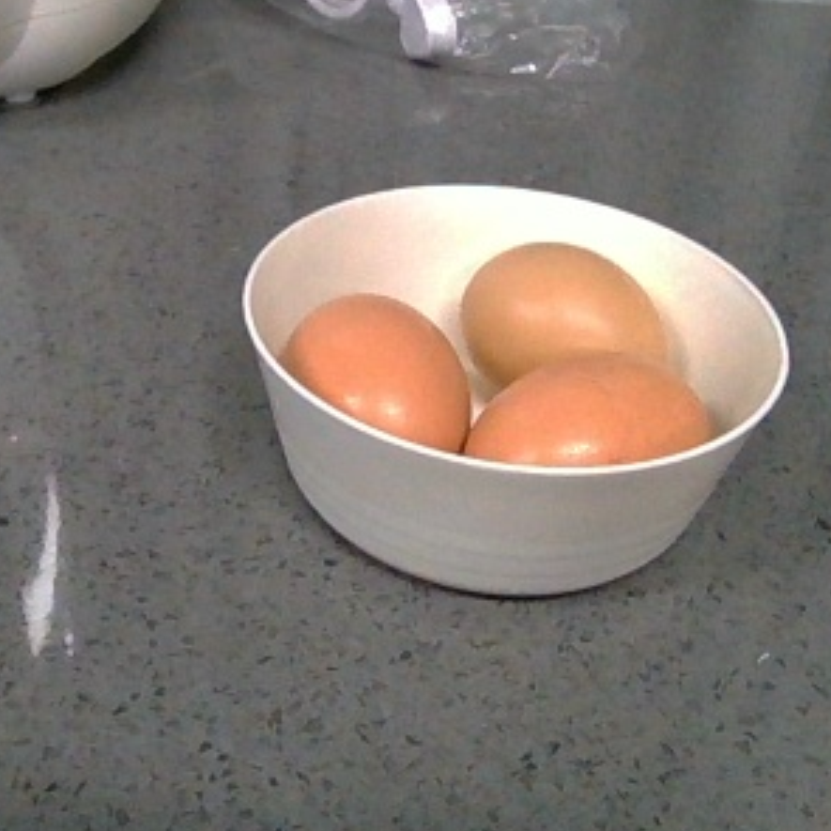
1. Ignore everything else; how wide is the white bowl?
10.3 cm
